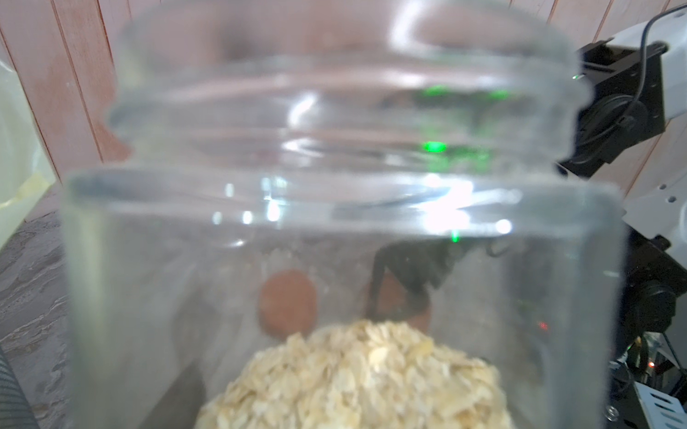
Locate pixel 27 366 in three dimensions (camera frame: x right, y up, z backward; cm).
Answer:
(-29.7, -13.3, -28.9)

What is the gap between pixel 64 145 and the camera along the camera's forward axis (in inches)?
19.05

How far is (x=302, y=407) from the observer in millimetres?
74

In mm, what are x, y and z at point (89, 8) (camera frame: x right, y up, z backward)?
(-399, 305, -462)

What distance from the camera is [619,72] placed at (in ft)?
0.709

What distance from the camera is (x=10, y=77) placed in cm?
11.3

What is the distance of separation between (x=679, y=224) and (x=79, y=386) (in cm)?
53.8

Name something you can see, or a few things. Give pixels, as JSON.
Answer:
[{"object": "jar", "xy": [334, 203]}]

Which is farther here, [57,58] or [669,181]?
[57,58]

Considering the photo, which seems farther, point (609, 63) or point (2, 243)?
point (609, 63)

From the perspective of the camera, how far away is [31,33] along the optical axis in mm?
413

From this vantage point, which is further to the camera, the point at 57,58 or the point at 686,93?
the point at 57,58

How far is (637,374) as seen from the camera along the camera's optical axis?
355 mm

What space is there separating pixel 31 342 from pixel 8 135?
0.324 m

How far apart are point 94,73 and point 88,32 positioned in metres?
0.057

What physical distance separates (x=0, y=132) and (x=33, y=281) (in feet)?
1.272

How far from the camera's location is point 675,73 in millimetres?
204

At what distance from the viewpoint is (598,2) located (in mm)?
483
